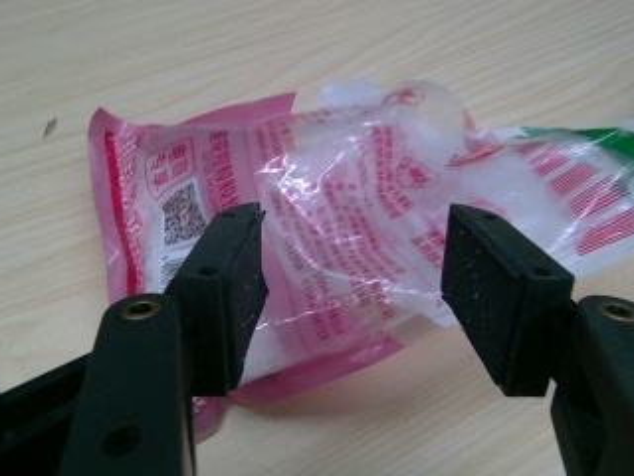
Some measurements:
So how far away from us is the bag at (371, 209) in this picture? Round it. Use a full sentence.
The z-distance from the camera to the bag at (371, 209) is 16 cm.

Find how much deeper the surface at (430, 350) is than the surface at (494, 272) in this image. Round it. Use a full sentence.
With the surface at (494, 272) set to zero depth, the surface at (430, 350) sits at 8 cm.

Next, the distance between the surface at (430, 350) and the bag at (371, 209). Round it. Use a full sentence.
From the surface at (430, 350) to the bag at (371, 209) it is 6 cm.

